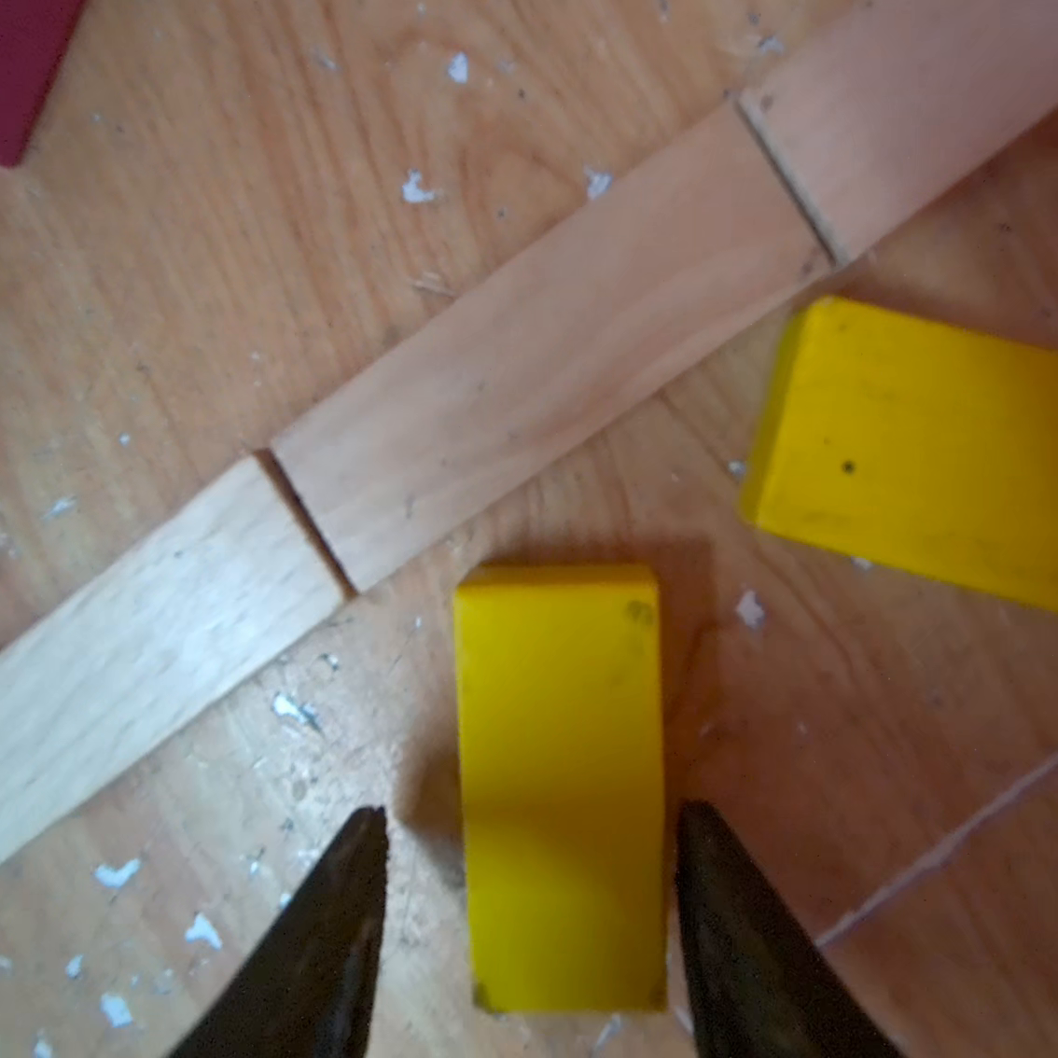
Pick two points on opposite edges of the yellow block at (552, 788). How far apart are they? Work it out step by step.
True size ≈ 2.9 cm
Endpoints: (459, 791), (666, 785)
Apparent size = √((666 - 459)² + (791 - 785)²) = 207 px
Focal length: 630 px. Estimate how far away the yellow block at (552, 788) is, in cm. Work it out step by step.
Distance from the camera = focal length × true size / apparent size = 630 × 2.9 / 207 = 8.8 cm
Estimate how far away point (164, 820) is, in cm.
11.0
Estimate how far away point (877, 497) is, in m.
0.080
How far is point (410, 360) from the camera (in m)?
0.087
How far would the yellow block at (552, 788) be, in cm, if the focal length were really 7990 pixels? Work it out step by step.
Distance from the camera = focal length × true size / apparent size = 7990 × 2.9 / 207 = 111.9 cm
